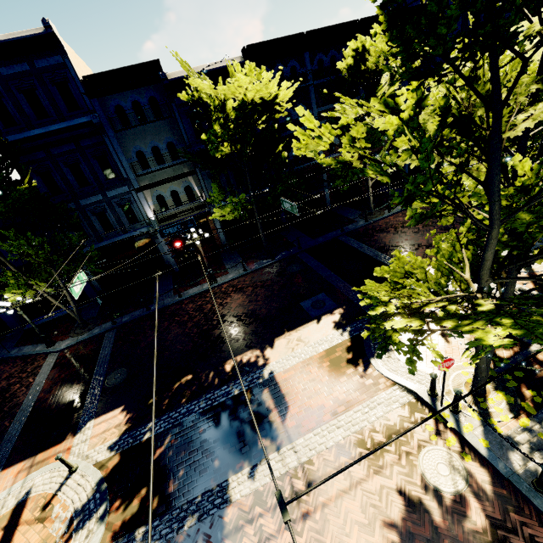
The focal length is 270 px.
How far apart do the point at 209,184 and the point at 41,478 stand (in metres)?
16.6

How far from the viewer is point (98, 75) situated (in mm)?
14562

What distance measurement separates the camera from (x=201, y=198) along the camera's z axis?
63.2 feet

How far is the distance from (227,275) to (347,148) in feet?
46.4

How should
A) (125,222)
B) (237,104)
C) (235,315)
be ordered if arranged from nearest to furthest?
(237,104) → (235,315) → (125,222)

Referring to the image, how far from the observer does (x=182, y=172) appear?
18172mm

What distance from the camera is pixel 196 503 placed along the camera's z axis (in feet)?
23.9

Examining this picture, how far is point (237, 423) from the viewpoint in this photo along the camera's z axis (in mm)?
8906

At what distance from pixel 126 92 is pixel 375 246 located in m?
17.0

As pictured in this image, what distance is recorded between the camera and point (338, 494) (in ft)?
22.0

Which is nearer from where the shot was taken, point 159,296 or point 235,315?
point 235,315

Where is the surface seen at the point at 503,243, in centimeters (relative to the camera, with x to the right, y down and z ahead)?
(452, -55, 529)

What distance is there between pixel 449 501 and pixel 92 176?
21312 mm

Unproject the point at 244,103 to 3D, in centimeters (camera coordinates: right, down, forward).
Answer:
(-111, -699, 1127)

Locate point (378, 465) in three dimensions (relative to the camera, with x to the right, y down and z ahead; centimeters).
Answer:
(277, 500, 700)

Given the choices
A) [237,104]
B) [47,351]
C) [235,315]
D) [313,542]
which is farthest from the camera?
[47,351]

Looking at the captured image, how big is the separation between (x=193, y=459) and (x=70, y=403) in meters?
6.96

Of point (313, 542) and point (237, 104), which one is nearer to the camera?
point (313, 542)

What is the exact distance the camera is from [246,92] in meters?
11.0

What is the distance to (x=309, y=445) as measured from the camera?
7.82 metres

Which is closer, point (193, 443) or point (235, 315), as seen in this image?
point (193, 443)

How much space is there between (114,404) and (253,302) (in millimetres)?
7455

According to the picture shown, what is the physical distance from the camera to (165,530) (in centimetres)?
693
